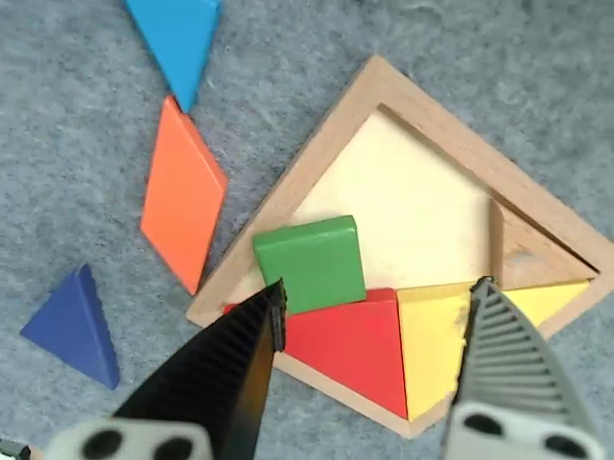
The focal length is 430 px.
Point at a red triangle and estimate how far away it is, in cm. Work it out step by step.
Location: (350, 340)
Edge pixels: (300, 360), (401, 352)
Size in the image = √((401 − 300)² + (360 − 352)²) = 101 px
True size ≈ 4.1 cm
Depth = focal length × true size ÷ size in the image = 430 × 4.1 ÷ 101 = 17.5 cm
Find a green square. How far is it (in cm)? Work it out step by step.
Location: (314, 256)
Edge pixels: (263, 275), (360, 256)
Size in the image = √((360 − 263)² + (275 − 256)²) = 99 px
True size ≈ 3.5 cm
Depth = focal length × true size ÷ size in the image = 430 × 3.5 ÷ 99 = 15.2 cm
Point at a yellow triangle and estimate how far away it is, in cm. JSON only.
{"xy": [432, 311], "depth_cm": 16.4}
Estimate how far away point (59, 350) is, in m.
0.186
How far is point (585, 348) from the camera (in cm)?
18.1
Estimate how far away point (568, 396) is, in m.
0.080
